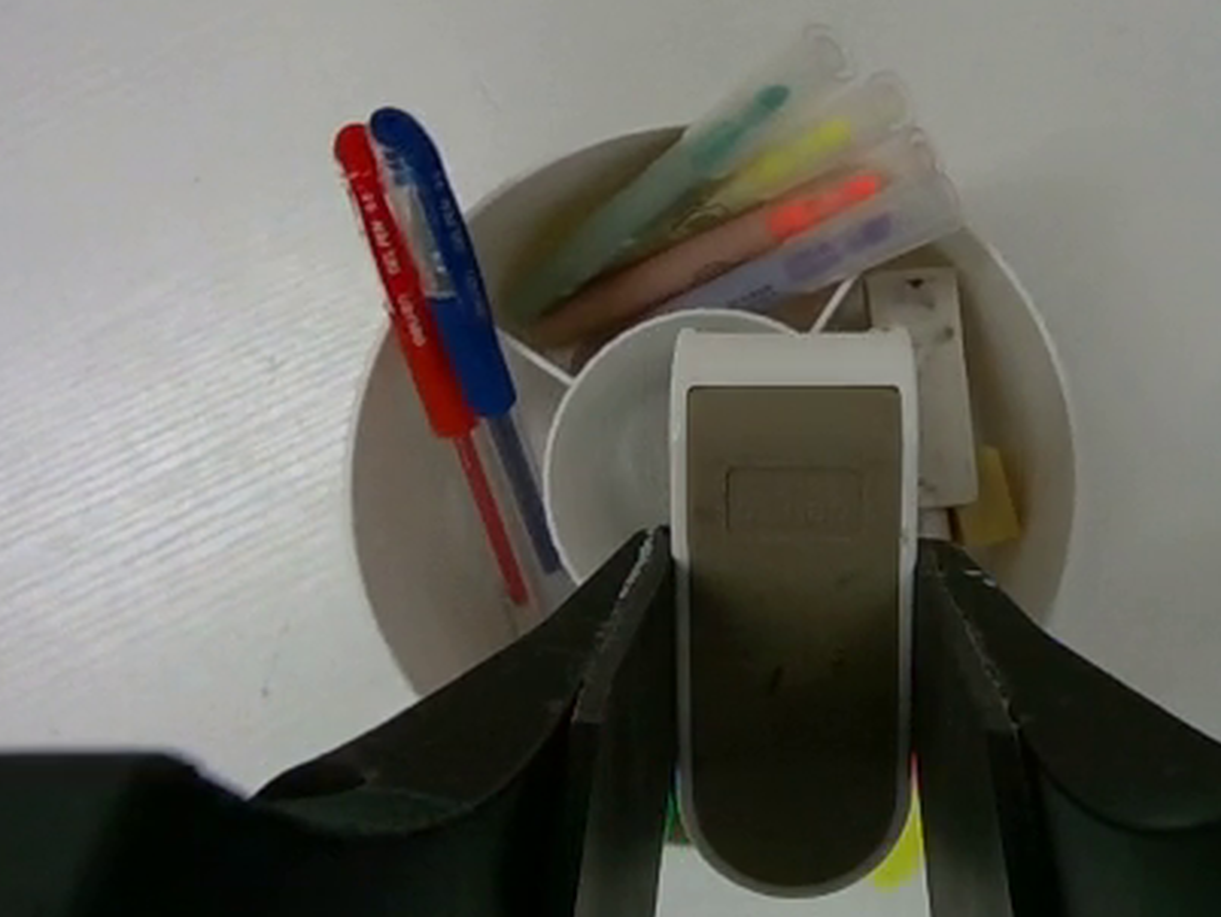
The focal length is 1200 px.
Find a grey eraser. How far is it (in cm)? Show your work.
Location: (794, 675)
Edge pixels: (794, 338), (794, 894)
Apparent size = 894 − 338 = 556 px
Physical size ≈ 6.3 cm
Depth = focal length × physical size ÷ apparent size = 1200 × 6.3 ÷ 556 = 13.6 cm
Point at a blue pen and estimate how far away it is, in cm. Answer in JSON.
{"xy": [463, 311], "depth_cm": 22.9}
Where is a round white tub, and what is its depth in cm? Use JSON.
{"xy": [408, 554], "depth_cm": 24.3}
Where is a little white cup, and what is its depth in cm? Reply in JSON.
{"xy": [605, 447], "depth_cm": 22.5}
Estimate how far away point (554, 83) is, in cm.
33.9
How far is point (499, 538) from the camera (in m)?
0.26
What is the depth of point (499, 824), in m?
0.07
